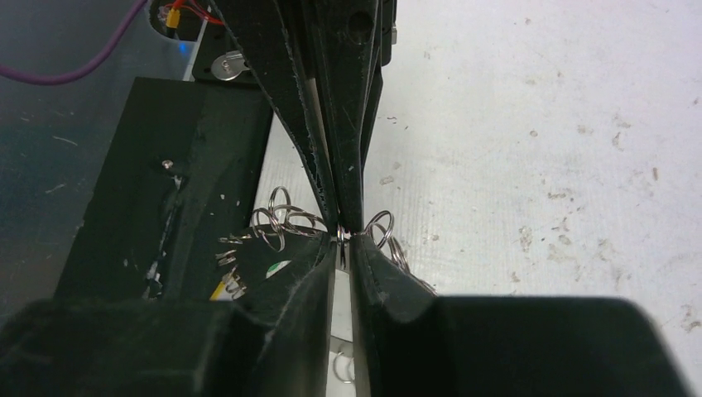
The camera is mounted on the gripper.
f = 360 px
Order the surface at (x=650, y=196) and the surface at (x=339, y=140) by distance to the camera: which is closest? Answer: The surface at (x=339, y=140)
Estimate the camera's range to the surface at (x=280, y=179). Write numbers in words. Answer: Twelve inches
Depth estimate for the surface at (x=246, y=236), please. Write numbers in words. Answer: Eleven inches
